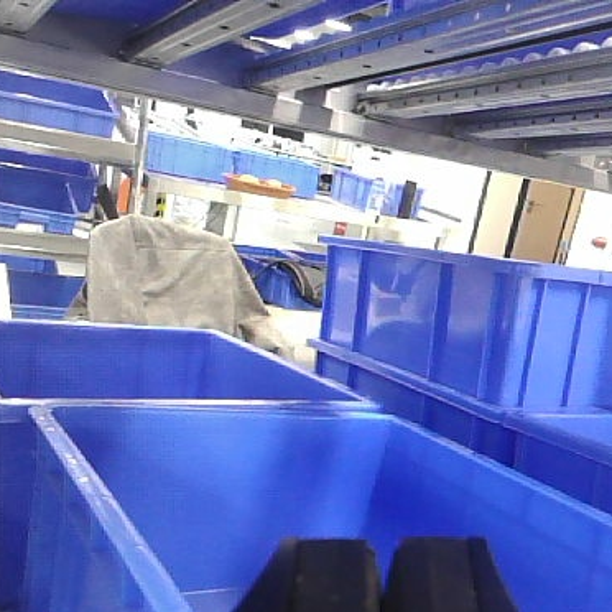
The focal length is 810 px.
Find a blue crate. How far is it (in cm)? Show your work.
Pixel: (522, 336)
Endpoints: (506, 407), (525, 263)
Apparent span = √((525 − 506)² + (407 − 263)²) = 145 px
Actual span ≈ 15.0 cm
Depth = focal length × actual span ÷ apparent span = 810 × 15.0 ÷ 145 = 83.8 cm
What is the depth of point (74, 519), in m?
0.434
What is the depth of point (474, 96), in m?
0.891
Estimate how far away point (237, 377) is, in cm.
103.0
